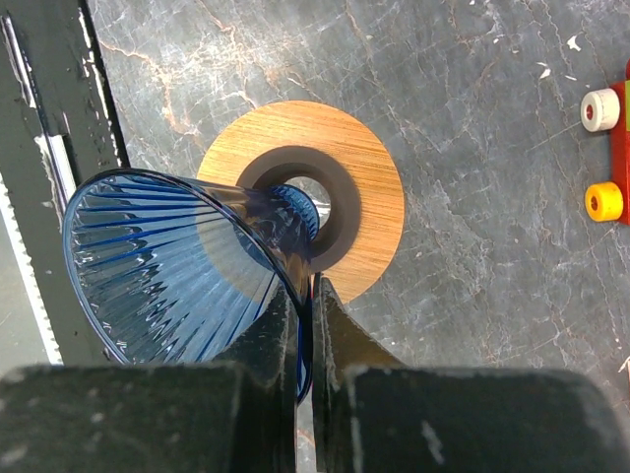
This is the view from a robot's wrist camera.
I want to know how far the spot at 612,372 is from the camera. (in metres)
0.342 metres.
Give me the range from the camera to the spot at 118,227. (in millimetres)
150 millimetres.
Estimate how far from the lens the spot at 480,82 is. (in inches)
12.2 inches.
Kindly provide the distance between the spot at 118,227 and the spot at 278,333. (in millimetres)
87 millimetres.
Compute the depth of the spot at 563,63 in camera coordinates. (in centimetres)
29.9 centimetres.
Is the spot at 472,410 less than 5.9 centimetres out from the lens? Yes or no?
Yes.
